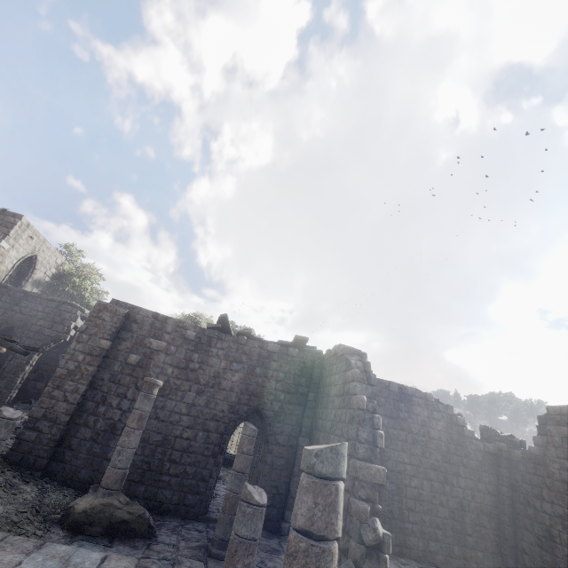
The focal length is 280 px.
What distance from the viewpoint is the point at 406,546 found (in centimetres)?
1142

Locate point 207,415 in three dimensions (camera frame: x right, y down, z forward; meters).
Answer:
(-3.18, 5.46, 11.77)

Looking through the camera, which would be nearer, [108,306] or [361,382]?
[361,382]

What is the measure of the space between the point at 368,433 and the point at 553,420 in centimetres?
991

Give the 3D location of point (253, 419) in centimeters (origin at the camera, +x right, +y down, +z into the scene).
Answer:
(-223, 987, 2070)

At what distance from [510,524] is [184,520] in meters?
13.6

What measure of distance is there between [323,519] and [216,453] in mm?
10014

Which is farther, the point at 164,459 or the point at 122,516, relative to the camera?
the point at 164,459

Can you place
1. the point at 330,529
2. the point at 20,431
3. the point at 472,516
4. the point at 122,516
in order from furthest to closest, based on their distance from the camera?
1. the point at 472,516
2. the point at 20,431
3. the point at 122,516
4. the point at 330,529

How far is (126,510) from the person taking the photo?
7.80m

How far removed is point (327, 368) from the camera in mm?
12281

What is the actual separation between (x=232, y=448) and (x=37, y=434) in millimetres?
15721

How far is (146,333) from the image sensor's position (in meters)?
12.5

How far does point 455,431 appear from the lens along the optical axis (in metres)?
13.7

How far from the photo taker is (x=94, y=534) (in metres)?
7.33

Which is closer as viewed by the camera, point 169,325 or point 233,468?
point 233,468

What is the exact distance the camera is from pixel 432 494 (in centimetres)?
1237

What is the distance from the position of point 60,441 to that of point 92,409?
1.35 m

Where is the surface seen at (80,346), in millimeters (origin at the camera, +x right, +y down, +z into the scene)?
(-8175, 2511, 11398)

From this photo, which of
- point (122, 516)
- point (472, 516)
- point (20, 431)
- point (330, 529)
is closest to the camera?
point (330, 529)

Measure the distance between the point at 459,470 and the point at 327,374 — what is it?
7.80 meters

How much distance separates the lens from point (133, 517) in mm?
7840

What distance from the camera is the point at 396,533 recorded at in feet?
37.8
